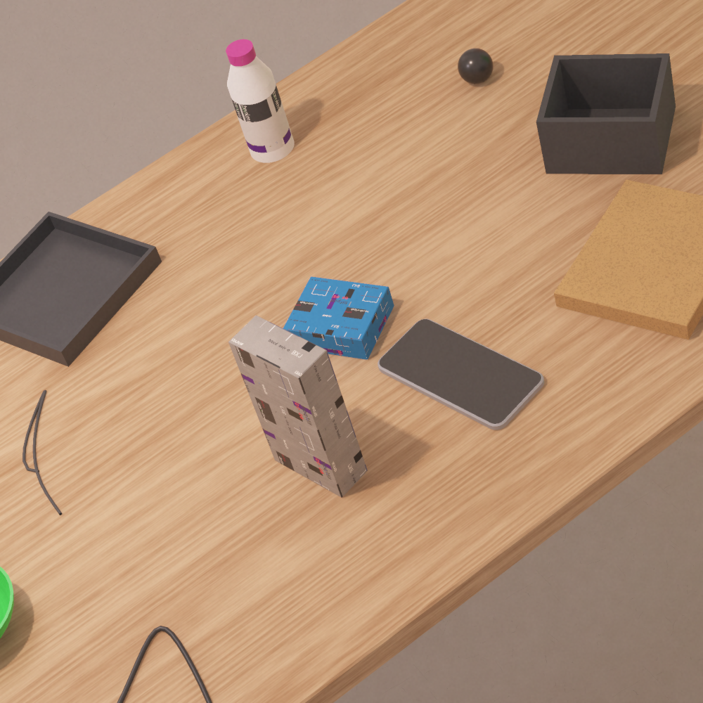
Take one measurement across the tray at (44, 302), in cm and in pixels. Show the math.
Real size ≈ 16.7 cm
Edges: (8, 343), (108, 231)
Size in the image = sqrt((108 - 8)^2 + (343 - 231)^2) = 150 px
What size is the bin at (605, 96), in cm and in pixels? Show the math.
Real size ≈ 12.9 cm
Edges: (605, 54), (605, 173)
Size in the image = 173 - 54 = 119 px
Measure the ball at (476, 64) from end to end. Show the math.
Real size ≈ 3.9 cm
Edges: (463, 78), (487, 53)
Size in the image = sqrt((487 - 463)^2 + (78 - 53)^2) = 35 px
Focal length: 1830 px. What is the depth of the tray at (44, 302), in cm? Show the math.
Depth = focal length * real size / size in the image = 1830 * 16.7 / 150 = 203.7 cm
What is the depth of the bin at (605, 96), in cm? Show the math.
Depth = focal length * real size / size in the image = 1830 * 12.9 / 119 = 198.4 cm
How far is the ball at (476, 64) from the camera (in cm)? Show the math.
Depth = focal length * real size / size in the image = 1830 * 3.9 / 35 = 203.9 cm
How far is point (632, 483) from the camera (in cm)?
259.4
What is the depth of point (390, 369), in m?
1.775
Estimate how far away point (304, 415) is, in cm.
161.7
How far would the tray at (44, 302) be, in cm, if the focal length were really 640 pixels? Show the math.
Depth = focal length * real size / size in the image = 640 * 16.7 / 150 = 71.3 cm
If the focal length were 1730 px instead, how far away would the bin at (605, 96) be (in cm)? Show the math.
Depth = focal length * real size / size in the image = 1730 * 12.9 / 119 = 187.5 cm
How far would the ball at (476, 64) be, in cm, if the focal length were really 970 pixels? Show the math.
Depth = focal length * real size / size in the image = 970 * 3.9 / 35 = 108.1 cm
